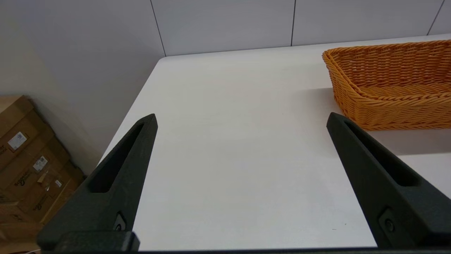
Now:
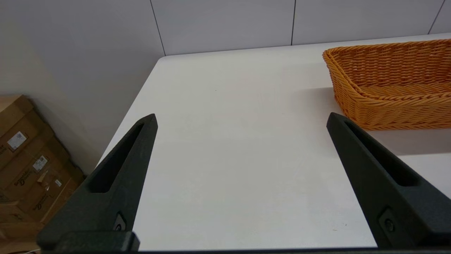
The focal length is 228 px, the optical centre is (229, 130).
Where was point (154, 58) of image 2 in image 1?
[154, 59]
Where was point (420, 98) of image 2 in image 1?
[419, 98]
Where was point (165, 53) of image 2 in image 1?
[165, 54]
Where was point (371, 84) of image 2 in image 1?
[370, 85]
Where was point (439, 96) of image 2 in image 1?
[438, 96]
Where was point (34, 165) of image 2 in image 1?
[34, 165]
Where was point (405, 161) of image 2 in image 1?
[405, 160]
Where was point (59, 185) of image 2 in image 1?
[59, 185]
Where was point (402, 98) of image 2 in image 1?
[401, 99]
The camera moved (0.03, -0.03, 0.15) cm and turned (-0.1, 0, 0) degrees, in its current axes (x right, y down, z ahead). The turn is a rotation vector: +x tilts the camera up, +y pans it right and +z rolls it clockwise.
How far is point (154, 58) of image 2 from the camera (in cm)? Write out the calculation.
Same point in image 1: (154, 59)
Lens distortion: small
Without the rotation = (154, 59) rotated by (0.1, 0, 0) degrees = (154, 59)
Shift in y = 59 - 58 = 1 px, too small to triangulate
Estimated depth ≈ 70.7 cm
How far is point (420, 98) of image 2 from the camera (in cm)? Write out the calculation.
Same point in image 1: (419, 98)
Lens distortion: small
Without the rotation = (419, 98) rotated by (0.1, 0, 0) degrees = (419, 98)
Shift in x = 419 - 420 = -1 px, too small to triangulate
Estimated depth ≈ 32.7 cm
